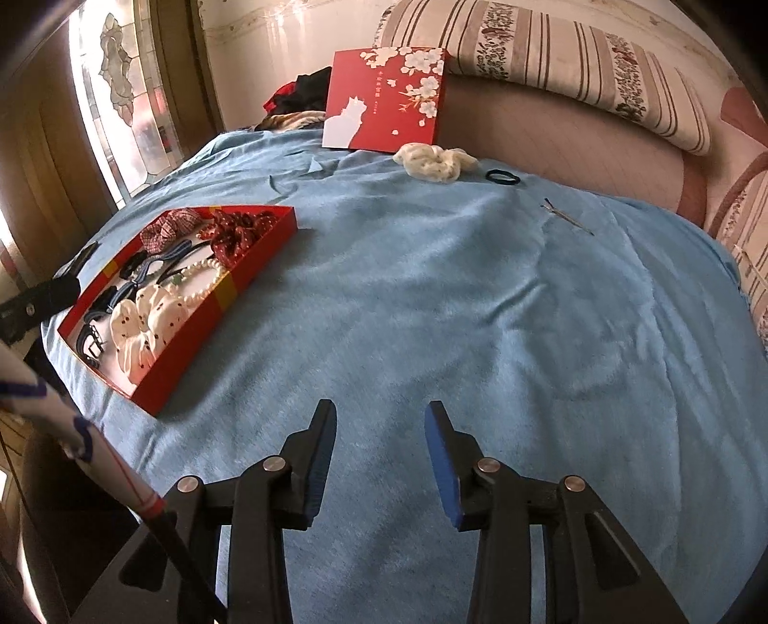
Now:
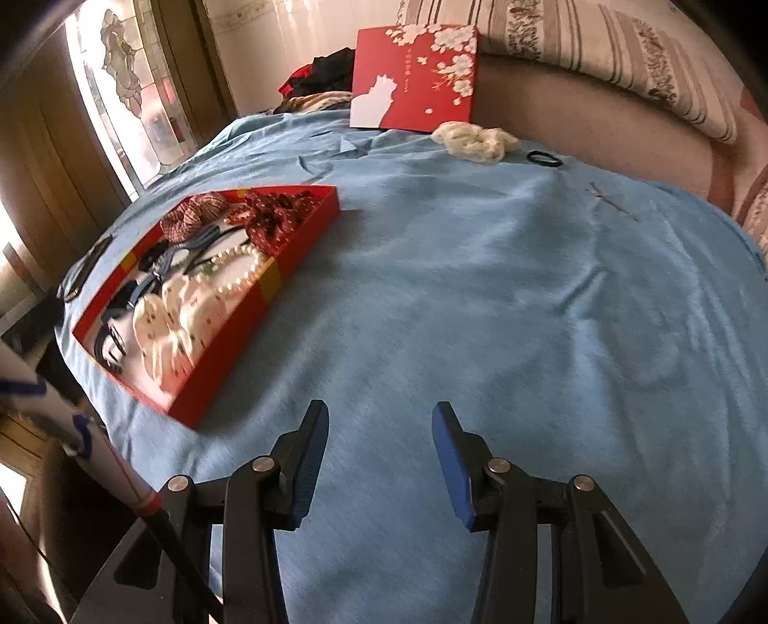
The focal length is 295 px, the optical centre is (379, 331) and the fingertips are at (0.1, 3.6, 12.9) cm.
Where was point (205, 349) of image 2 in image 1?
[165, 346]
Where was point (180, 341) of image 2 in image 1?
[146, 339]
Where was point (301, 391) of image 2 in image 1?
[242, 387]
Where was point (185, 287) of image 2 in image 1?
[154, 294]
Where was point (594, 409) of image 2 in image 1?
[511, 414]
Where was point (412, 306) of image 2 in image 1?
[344, 316]
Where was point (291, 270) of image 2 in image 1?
[245, 283]
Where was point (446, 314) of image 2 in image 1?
[374, 324]
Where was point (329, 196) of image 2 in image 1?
[285, 216]
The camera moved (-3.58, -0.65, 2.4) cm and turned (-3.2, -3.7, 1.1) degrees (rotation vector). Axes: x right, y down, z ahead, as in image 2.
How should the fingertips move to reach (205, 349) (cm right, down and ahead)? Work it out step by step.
Same point in image 1: (165, 346)
Lens distortion: too large to triangulate
Estimated depth ~ 15.7 cm
Right of the camera ~ -10.6 cm
Down from the camera ~ 1.1 cm
Offset = (right, down, depth) - fingertips = (-10.6, 1.1, 15.7) - (0.1, 3.6, 12.9) = (-10.7, -2.5, 2.8) cm
Between the fingers? no
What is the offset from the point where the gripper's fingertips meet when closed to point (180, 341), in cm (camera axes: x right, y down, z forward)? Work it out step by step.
Same point in image 1: (146, 339)
Lens distortion: too large to triangulate
Estimated depth ~ 15.9 cm
Right of the camera ~ -12.9 cm
Down from the camera ~ 0.6 cm
Offset = (right, down, depth) - fingertips = (-12.9, 0.6, 15.9) - (0.1, 3.6, 12.9) = (-13.0, -3.0, 3.0) cm
Between the fingers? no
